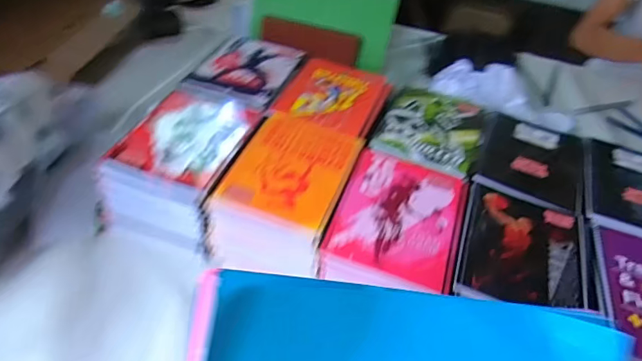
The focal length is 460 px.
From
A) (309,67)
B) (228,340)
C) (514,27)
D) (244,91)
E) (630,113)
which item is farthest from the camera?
(514,27)

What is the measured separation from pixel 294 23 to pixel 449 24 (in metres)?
1.762

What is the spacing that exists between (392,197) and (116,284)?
0.377 metres

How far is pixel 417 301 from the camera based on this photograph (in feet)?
1.019

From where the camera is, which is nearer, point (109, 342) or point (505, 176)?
point (109, 342)

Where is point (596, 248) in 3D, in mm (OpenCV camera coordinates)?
(357, 89, 594)

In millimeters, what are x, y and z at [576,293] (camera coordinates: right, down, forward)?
(299, 132, 535)

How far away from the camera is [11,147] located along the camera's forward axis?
1.936 feet

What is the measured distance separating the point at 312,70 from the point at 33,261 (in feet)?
1.711

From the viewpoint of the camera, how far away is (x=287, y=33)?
2.959ft

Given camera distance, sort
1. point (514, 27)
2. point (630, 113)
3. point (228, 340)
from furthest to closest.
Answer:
point (514, 27) → point (630, 113) → point (228, 340)

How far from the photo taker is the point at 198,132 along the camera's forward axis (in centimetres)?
66.6

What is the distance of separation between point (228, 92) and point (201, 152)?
15.3 cm

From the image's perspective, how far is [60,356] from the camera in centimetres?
52.3

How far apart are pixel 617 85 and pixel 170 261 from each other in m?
1.048

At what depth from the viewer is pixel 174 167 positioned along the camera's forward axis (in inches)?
23.97

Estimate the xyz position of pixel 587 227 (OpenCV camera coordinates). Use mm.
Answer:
(365, 65, 628)

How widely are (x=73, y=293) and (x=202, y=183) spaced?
0.684ft

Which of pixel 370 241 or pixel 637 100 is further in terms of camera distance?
pixel 637 100

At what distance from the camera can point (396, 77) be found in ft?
3.502

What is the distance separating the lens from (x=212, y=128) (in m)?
0.675

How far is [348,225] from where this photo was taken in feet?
1.881

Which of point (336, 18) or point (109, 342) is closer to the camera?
point (109, 342)
